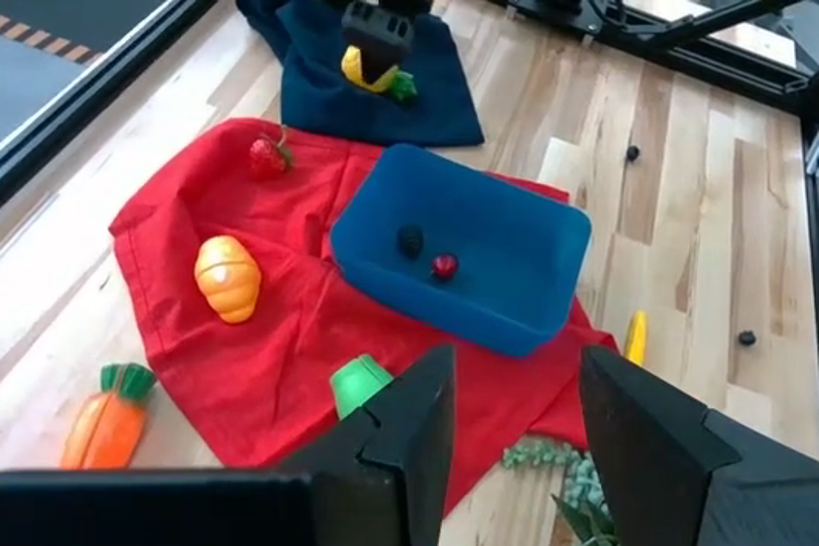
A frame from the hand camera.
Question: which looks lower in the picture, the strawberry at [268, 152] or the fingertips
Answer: In the picture, the fingertips appear lower than the strawberry at [268, 152].

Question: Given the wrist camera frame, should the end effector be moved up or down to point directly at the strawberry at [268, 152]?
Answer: Should be up.

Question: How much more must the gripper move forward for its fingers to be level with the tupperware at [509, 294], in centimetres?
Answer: It's 32.8 centimeters.

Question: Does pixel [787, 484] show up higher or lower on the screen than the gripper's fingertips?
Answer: In the photo, pixel [787, 484] appears lower than the gripper's fingertips.

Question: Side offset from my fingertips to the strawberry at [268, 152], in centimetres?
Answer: 20.1 centimeters to the left, roughly.

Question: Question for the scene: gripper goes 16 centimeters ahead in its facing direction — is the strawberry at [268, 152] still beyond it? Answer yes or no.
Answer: yes

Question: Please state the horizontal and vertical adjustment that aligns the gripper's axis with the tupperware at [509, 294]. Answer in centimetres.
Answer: Go 1.5 centimeters to the right and 11.0 centimeters down.

